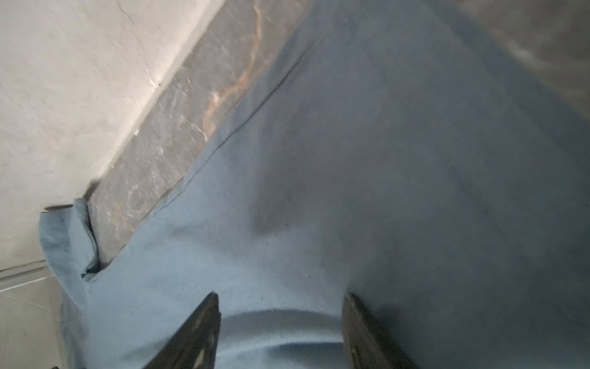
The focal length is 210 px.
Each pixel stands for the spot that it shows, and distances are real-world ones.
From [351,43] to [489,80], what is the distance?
0.166 feet

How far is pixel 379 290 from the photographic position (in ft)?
0.29

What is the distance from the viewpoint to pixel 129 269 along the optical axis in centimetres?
21.1

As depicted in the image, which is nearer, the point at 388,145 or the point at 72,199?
the point at 388,145

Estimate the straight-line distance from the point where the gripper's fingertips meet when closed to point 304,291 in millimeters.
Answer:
18

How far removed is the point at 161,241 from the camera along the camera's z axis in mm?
175

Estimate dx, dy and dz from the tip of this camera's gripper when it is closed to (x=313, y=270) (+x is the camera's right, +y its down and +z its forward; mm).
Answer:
(16, -10, 10)

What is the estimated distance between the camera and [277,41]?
0.357ft

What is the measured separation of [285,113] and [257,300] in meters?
0.10

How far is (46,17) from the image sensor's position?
12.7 cm

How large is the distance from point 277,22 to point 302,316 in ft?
0.48

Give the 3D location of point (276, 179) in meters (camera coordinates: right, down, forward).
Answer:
(-0.004, -0.002, 0.114)

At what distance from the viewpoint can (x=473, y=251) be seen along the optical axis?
7.2cm

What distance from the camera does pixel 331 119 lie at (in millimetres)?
96

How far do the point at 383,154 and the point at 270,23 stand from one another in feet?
0.29

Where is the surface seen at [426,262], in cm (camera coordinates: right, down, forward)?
(5.5, 2.8, 8.0)

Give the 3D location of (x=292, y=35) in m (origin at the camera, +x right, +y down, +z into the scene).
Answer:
(0.005, -0.070, 0.104)

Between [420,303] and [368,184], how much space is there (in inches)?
1.87

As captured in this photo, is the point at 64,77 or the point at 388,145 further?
the point at 64,77

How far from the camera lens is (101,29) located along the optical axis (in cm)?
14.4

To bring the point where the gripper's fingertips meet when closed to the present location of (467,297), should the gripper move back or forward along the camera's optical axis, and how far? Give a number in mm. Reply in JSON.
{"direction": "back", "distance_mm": 21}

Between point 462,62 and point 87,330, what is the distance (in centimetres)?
47.5

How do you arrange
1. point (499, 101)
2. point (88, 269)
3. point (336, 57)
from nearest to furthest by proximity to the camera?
1. point (499, 101)
2. point (336, 57)
3. point (88, 269)

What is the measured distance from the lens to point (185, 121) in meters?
0.15

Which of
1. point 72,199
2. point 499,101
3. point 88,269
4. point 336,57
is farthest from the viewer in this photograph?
point 72,199

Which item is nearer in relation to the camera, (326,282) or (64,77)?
(326,282)

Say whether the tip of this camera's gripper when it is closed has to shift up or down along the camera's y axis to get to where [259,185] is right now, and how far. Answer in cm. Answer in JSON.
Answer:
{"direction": "up", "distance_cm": 5.0}
